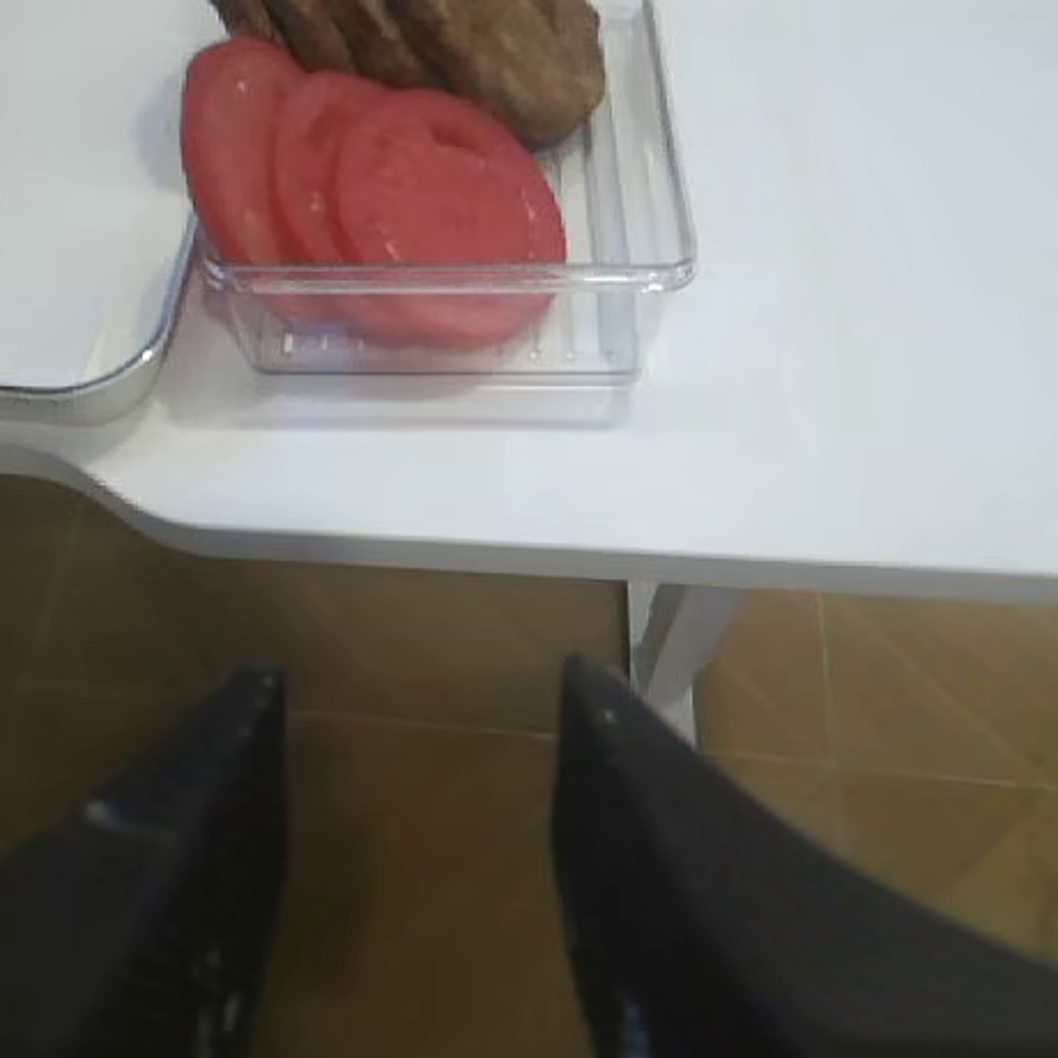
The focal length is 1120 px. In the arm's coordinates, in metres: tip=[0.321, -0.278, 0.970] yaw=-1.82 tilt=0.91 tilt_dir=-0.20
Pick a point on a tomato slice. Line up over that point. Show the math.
Tomato slice: pixel (435, 185)
Where the gripper would land: (455, 970)
Gap right in the picture ≈ -0.002 m
Gap up in the picture ≈ 0.215 m
Picture right, in the arm's axes = (cos(yaw), sin(yaw)) = (cos(-1.82), sin(-1.82)) = (-0.247, -0.969)
Picture up, in the arm's axes = (-sin(yaw), cos(yaw)) = (0.969, -0.247)
Move = gap right × picture right + gap up × picture up = -0.002 × (-0.247, -0.969) + 0.215 × (0.969, -0.247) = (0.209, -0.051) m
Goal = tip + move = (0.321, -0.278) + (0.209, -0.051) = (0.530, -0.329) m
Length of the move = √(0.209² + (-0.051)²) = 0.215 m
Lined up before moving (within 0.02 m)? 0.215 ≥ 0.02, so no
